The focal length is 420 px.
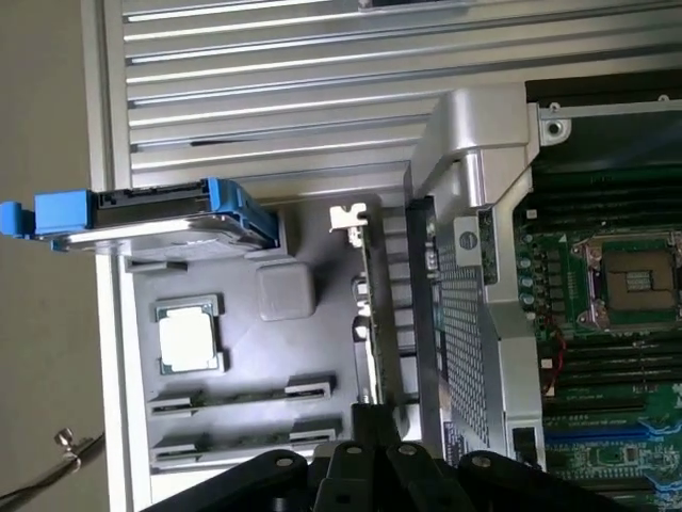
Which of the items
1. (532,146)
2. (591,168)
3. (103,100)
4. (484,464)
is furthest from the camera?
(103,100)

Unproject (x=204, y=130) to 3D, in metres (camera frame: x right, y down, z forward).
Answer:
(-0.120, -0.115, 0.370)

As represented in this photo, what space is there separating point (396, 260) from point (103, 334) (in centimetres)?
25.8

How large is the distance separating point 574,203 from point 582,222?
17mm

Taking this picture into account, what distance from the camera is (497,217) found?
207 mm

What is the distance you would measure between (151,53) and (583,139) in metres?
0.36

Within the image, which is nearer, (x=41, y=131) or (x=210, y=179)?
(x=210, y=179)

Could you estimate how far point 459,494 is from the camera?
8.3 cm

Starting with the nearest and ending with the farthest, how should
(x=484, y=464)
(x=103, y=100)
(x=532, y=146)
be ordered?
1. (x=484, y=464)
2. (x=532, y=146)
3. (x=103, y=100)

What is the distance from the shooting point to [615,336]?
0.33 metres

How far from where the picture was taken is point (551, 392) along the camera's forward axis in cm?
31.5

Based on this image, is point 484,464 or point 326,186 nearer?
point 484,464

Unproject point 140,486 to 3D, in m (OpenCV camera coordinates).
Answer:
(-0.168, 0.190, 0.348)

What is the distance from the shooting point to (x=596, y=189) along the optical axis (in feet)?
1.12

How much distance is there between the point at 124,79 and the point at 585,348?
0.46 m

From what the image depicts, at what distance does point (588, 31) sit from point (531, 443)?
356 millimetres

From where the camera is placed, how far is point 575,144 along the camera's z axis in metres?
0.26

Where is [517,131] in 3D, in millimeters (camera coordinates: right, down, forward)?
(83, -60, 194)

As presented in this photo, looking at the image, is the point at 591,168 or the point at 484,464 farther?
the point at 591,168

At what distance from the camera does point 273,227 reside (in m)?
0.31

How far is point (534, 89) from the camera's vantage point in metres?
0.20

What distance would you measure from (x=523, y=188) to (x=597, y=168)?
0.586 ft

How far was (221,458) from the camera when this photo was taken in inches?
13.22
